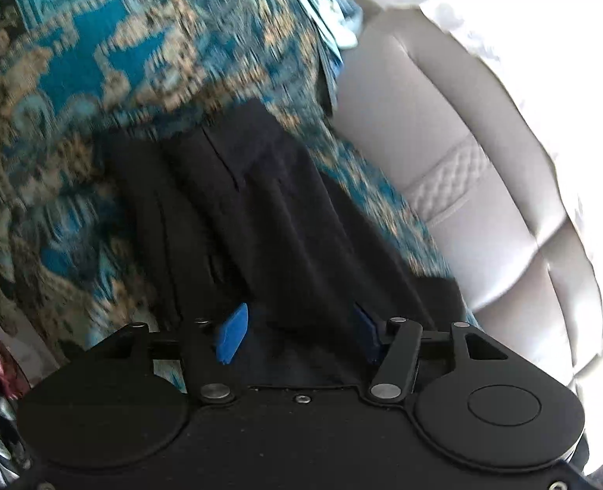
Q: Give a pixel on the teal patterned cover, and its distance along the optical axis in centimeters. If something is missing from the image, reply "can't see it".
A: <89, 80>, 11.9 cm
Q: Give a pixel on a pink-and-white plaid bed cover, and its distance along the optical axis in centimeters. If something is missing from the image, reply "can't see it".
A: can't see it
